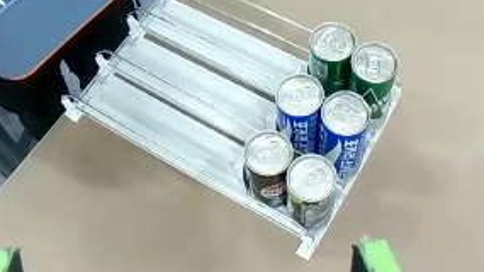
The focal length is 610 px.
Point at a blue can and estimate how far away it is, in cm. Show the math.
Pixel: (343, 116)
Opposite edges: (320, 133), (368, 136)
Span in pixels = sqrt((368 - 320)**2 + (136 - 133)**2) = 48 px
Real span ~ 5.1 cm
Depth = focal length * real span / span in pixels = 610 * 5.1 / 48 = 64.8 cm
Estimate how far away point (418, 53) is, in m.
0.798
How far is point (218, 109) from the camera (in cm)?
79.7
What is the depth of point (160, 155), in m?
0.777
